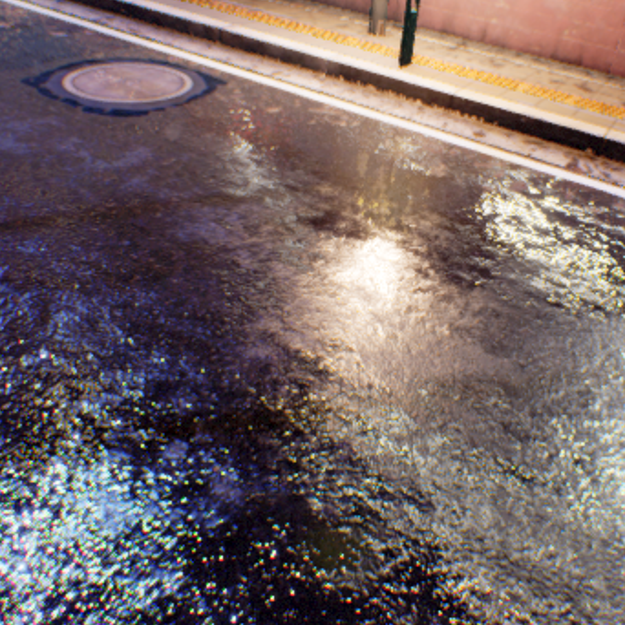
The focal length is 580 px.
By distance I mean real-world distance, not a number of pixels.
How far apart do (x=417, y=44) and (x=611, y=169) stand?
2.99m

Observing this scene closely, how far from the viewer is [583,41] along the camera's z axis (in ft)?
18.8

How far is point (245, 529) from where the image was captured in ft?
6.62

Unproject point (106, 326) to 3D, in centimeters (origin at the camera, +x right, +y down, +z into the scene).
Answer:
(-88, 4, 273)

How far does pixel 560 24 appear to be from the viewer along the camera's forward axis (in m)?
5.79

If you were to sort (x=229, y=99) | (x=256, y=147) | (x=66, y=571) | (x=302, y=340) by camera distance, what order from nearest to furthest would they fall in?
(x=66, y=571)
(x=302, y=340)
(x=256, y=147)
(x=229, y=99)

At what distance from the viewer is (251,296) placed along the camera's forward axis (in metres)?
2.93

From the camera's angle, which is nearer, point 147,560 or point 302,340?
point 147,560

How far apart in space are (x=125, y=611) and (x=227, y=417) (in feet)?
2.31

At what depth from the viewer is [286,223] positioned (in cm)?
347

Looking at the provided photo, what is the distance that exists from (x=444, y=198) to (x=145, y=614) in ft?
9.54

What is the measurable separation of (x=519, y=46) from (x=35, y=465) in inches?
247

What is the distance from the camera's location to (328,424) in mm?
2340

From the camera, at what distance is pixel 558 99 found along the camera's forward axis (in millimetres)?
5068

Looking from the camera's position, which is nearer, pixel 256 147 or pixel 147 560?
pixel 147 560

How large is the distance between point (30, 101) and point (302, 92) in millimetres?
2219

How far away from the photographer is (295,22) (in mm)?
6575

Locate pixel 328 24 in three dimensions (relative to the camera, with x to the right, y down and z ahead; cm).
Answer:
(19, -349, 670)

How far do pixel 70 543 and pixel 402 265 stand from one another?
1.96 meters

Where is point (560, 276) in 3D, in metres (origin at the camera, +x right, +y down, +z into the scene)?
(1.41, -0.21, 3.18)

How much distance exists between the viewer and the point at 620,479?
217cm

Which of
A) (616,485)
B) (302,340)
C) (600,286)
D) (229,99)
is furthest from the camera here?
(229,99)

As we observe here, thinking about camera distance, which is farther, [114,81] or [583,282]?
[114,81]
